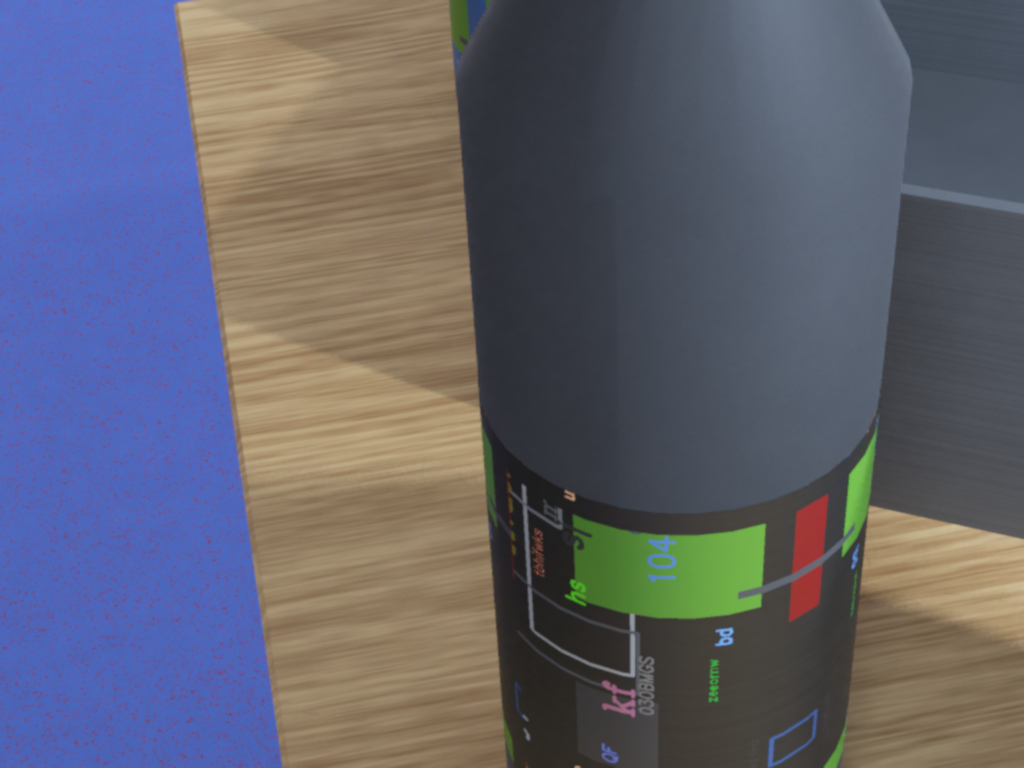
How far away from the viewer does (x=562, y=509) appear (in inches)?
15.96

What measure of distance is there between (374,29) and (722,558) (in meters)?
0.50

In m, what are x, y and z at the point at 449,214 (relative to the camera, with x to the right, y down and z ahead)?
(-0.024, -0.065, 0.742)

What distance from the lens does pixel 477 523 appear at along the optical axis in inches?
24.20

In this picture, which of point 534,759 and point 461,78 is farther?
point 534,759

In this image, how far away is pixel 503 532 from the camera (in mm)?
433

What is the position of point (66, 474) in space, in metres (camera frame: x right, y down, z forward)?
(-0.396, 0.080, 1.727)

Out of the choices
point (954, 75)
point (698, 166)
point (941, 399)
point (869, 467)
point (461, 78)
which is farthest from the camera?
point (954, 75)

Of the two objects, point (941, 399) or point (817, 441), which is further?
point (941, 399)

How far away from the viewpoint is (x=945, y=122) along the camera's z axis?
76.9cm

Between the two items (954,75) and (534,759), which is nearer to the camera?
(534,759)

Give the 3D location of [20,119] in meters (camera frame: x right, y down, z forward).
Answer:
(-0.551, -0.296, 2.176)

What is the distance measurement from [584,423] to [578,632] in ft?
0.21

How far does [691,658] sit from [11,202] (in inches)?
68.70

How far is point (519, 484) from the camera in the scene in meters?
0.41

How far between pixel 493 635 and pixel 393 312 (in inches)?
6.33

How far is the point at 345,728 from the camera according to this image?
21.82 inches

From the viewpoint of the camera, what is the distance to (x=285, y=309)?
2.304 ft

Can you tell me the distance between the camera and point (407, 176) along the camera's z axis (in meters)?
0.76

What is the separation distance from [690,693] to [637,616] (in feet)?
0.09

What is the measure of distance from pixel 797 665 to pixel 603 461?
0.08 meters

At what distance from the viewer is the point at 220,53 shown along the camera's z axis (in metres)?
0.84

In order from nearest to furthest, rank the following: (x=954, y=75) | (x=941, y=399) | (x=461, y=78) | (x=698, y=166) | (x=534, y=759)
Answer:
(x=698, y=166), (x=461, y=78), (x=534, y=759), (x=941, y=399), (x=954, y=75)
